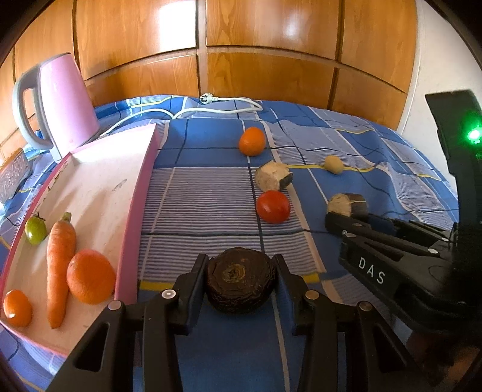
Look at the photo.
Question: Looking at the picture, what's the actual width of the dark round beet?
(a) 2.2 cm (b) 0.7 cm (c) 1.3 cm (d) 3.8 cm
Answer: d

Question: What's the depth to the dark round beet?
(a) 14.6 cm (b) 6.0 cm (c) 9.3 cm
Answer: c

